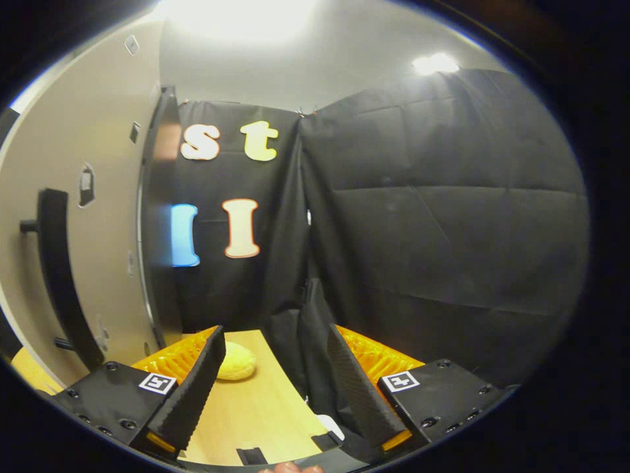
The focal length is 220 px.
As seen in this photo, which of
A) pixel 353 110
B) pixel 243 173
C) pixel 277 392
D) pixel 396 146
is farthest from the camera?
pixel 243 173

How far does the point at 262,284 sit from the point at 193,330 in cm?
44.6

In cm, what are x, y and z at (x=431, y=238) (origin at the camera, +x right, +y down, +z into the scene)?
(34.5, 0.3, 54.5)

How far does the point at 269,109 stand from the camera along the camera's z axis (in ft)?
3.247

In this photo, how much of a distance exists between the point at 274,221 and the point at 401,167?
25.99 inches

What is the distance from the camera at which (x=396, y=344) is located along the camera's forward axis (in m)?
0.582

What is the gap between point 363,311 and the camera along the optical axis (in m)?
0.722

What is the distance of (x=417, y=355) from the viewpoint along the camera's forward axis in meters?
0.510

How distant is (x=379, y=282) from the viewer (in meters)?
0.669

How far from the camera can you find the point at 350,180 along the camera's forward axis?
790 mm

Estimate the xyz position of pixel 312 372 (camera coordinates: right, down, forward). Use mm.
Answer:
(25, 793, 867)

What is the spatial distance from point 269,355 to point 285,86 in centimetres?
174.2

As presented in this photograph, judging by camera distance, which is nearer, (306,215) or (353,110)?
(353,110)

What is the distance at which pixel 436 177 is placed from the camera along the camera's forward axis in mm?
532

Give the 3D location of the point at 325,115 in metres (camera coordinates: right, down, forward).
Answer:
(0.083, -0.691, 0.894)

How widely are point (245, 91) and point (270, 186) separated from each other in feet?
2.536

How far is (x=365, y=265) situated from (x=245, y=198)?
63.8 centimetres

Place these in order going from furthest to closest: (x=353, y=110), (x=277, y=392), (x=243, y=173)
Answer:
(x=243, y=173) → (x=353, y=110) → (x=277, y=392)

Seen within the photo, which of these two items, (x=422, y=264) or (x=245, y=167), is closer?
(x=422, y=264)

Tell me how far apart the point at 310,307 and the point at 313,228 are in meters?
0.430

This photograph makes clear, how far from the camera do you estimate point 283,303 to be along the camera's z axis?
99.9 cm

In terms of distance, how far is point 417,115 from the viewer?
1.779 ft
